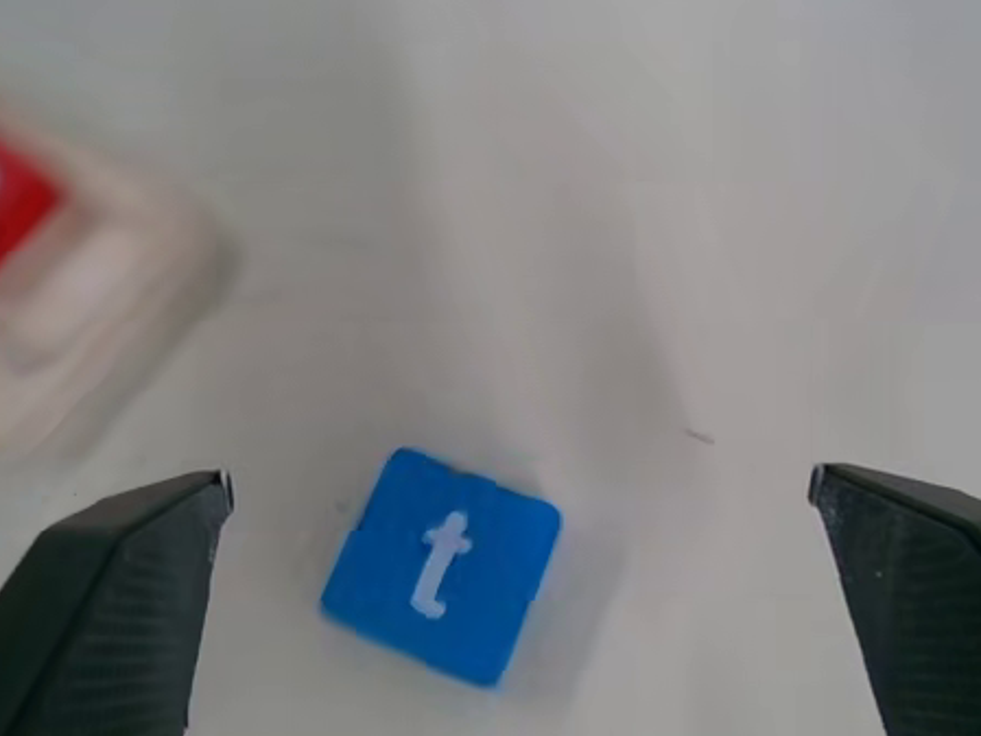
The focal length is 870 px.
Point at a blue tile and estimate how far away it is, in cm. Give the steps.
Pixel: (444, 558)
Opposite edges: (354, 529), (532, 602)
Apparent size = √((532 − 354)² + (602 − 529)²) = 192 px
Physical size ≈ 3.3 cm
Depth = focal length × physical size ÷ apparent size = 870 × 3.3 ÷ 192 = 15.0 cm
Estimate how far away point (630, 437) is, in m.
0.172
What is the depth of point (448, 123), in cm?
20.1
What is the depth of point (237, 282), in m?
0.186
